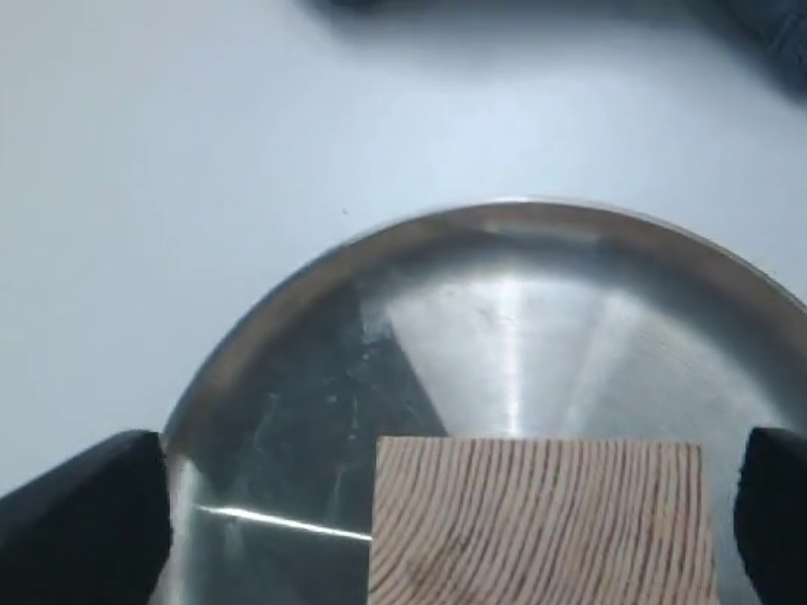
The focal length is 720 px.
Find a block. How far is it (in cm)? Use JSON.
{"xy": [544, 573], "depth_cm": 16.3}
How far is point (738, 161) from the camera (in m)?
0.290
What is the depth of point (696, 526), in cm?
16.2
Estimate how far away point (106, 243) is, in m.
0.319
